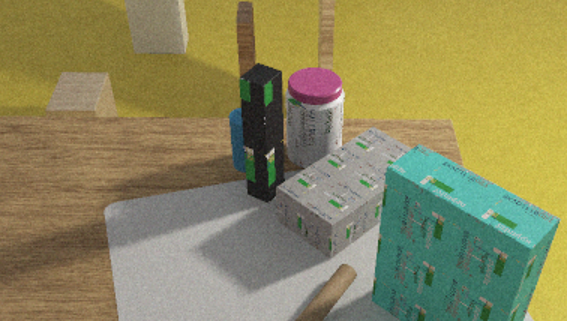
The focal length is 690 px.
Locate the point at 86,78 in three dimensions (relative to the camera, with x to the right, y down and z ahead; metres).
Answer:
(-0.635, -0.259, 2.371)

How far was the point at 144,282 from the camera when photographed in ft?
2.822

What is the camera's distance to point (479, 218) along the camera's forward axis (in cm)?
63.6

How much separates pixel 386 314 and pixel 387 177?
20.1cm

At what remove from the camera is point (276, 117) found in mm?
905

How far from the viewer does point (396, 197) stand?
705 mm

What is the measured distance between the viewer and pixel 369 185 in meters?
0.903

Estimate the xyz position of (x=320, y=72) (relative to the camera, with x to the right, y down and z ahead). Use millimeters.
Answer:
(53, -121, 988)

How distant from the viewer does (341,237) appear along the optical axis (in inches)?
34.49

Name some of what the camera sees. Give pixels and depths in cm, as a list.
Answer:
- jar (314, 114): 95.6 cm
- box (263, 131): 89.3 cm

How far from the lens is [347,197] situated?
885 mm

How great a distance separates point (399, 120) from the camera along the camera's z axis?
1119 millimetres
